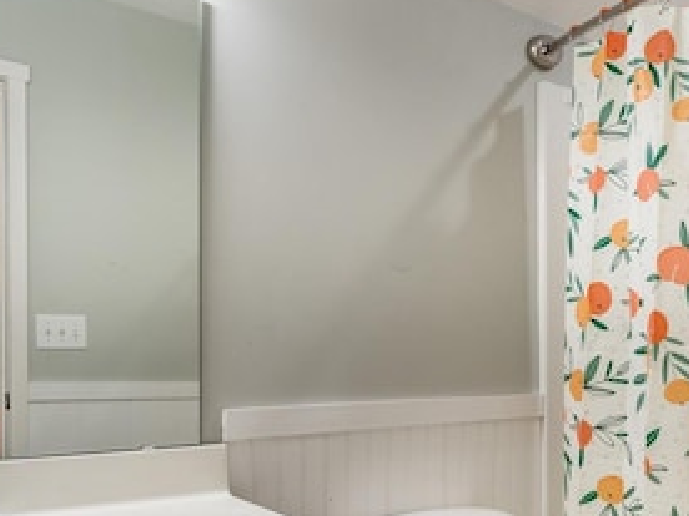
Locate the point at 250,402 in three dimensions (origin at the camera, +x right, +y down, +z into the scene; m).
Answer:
(-0.19, 0.31, 1.58)

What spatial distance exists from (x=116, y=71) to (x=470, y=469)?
1.22 meters

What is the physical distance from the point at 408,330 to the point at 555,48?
0.91m

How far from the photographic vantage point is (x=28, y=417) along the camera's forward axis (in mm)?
1352

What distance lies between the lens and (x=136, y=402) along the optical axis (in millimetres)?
1435

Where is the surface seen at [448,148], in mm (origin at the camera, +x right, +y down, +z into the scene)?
(274, -275, 1922)

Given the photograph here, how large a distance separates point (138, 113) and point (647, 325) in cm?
116

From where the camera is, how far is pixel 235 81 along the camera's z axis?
164cm

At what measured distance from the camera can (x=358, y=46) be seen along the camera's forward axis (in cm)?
181

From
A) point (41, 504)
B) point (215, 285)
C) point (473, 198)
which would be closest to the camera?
point (41, 504)

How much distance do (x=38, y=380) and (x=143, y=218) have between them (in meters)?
0.35

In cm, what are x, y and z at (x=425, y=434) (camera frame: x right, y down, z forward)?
(21, 44, 179)

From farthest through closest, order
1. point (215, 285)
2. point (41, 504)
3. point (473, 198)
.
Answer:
point (473, 198) > point (215, 285) > point (41, 504)

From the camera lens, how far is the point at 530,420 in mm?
1983

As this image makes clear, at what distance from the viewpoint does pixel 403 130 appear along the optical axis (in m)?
1.85

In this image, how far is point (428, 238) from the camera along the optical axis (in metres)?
1.87

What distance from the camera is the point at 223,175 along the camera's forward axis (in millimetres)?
1608

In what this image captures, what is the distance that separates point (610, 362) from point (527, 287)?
0.37m

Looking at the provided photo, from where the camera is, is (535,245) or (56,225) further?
(535,245)

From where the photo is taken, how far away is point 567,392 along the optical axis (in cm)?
184

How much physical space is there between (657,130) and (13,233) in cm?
134

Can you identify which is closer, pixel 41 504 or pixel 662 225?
pixel 41 504

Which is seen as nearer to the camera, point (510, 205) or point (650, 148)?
point (650, 148)
